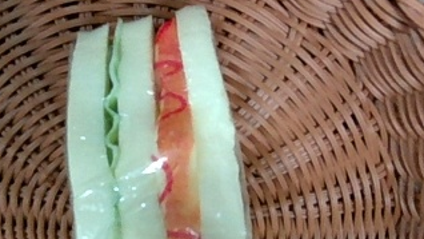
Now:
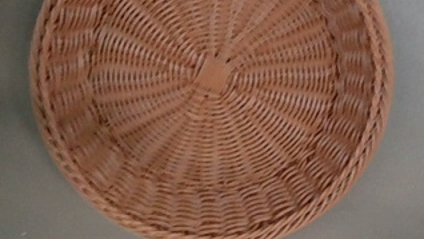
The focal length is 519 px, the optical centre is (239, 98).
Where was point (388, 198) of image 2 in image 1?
out of view
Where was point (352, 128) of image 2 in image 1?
out of view
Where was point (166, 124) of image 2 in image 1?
out of view
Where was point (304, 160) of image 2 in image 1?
out of view
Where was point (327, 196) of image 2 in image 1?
out of view
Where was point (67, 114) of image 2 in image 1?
out of view
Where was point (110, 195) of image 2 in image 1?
out of view
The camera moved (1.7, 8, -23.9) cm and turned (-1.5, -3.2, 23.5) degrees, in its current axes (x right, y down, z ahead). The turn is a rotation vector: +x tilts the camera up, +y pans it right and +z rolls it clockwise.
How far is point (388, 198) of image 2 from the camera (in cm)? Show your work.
Same point in image 1: out of view, so can't triangulate
Depth ≈ 50.3 cm
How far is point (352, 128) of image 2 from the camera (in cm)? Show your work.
Same point in image 1: out of view, so can't triangulate
Depth ≈ 44.6 cm
